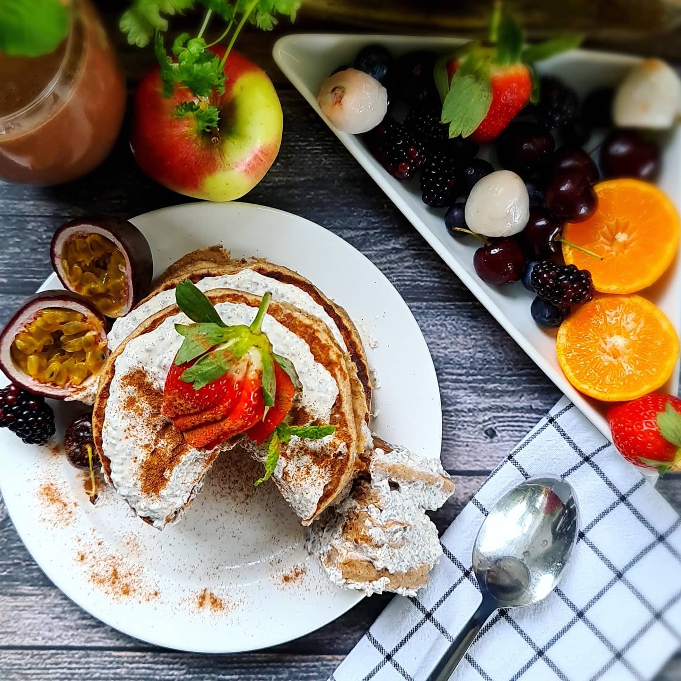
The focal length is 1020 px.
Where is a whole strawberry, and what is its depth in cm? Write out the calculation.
Position in the image: (492, 79)
Edge pixels: (449, 136), (564, 35)
Size in pixels = sqrt((564 - 449)^2 + (136 - 35)^2) = 153 px
Physical size: about 5.9 cm
Distance = focal length * physical size / size in pixels = 1020 * 5.9 / 153 = 39.3 cm
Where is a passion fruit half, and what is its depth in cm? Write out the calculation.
Position in the image: (103, 262)
Edge pixels: (60, 228), (145, 293)
Size in pixels = sqrt((145 - 60)^2 + (293 - 228)^2) = 107 px
Physical size: about 4.9 cm
Distance = focal length * physical size / size in pixels = 1020 * 4.9 / 107 = 46.7 cm
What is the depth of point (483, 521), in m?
0.487
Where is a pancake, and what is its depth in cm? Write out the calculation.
Position in the image: (184, 467)
Edge pixels: (92, 425), (352, 401)
Size in pixels = sqrt((352 - 92)^2 + (425 - 401)^2) = 261 px
Physical size: about 11.2 cm
Distance = focal length * physical size / size in pixels = 1020 * 11.2 / 261 = 43.8 cm
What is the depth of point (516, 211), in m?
0.462
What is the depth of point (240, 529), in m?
0.488
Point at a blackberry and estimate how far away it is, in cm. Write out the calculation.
Position in the image: (562, 284)
Edge pixels: (530, 275), (593, 292)
Size in pixels = sqrt((593 - 530)^2 + (292 - 275)^2) = 65 px
Physical size: about 2.9 cm
Distance = focal length * physical size / size in pixels = 1020 * 2.9 / 65 = 45.5 cm
